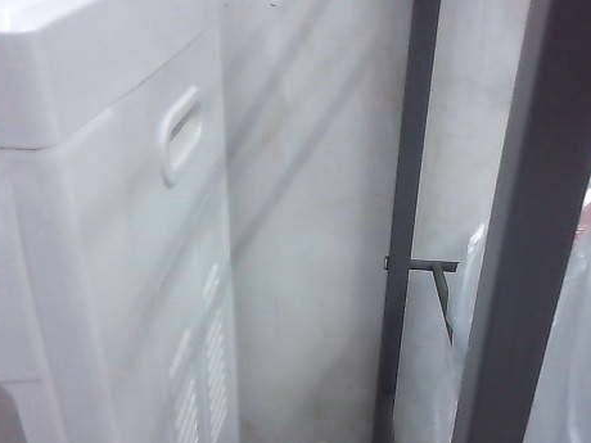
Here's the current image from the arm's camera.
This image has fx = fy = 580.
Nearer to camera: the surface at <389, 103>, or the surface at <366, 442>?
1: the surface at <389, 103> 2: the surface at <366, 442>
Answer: 1
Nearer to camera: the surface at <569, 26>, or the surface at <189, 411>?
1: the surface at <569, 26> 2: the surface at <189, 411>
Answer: 1
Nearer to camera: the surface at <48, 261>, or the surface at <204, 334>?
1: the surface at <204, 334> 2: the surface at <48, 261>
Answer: 2
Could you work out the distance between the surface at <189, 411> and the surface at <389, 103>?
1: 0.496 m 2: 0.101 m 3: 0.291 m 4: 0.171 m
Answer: 3
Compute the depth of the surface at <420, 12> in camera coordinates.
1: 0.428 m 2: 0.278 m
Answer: 1
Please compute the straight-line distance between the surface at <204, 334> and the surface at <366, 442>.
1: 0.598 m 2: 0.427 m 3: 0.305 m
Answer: 3
